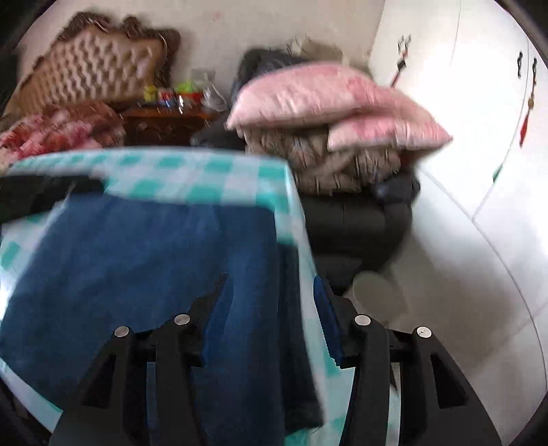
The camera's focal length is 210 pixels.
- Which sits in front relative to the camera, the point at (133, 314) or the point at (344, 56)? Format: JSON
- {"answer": "point at (133, 314)"}
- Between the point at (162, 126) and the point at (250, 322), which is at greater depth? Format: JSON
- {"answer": "point at (162, 126)"}
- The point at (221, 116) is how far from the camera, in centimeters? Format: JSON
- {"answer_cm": 87.0}
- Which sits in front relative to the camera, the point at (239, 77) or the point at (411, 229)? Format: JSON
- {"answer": "point at (411, 229)"}
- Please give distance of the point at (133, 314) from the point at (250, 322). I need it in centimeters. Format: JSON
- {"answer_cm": 9.9}
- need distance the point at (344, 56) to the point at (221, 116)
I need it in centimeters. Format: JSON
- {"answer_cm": 79.8}
